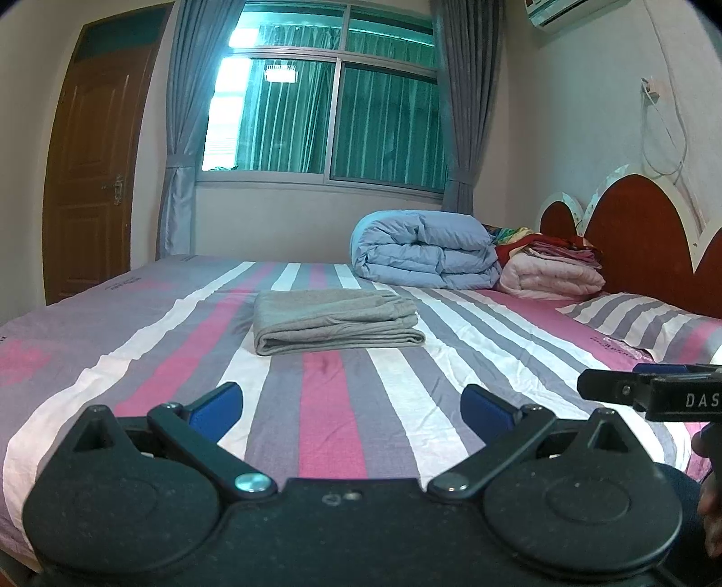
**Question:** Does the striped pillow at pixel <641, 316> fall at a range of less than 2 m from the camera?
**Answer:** Yep

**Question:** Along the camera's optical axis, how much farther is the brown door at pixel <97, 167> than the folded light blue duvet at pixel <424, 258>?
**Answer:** Estimated 0.376 m.

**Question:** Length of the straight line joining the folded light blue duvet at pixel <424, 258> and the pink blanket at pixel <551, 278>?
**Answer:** They're about 0.522 m apart.

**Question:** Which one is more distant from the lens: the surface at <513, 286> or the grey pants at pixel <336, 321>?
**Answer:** The surface at <513, 286>, I'd say.

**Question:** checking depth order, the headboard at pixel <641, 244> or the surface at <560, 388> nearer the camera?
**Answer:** the surface at <560, 388>

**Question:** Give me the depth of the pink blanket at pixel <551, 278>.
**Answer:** Approximately 1.153 m.

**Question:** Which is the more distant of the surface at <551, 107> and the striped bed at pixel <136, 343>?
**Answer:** The surface at <551, 107> is further away.

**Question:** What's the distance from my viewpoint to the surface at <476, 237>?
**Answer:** I'd estimate 1.143 m.

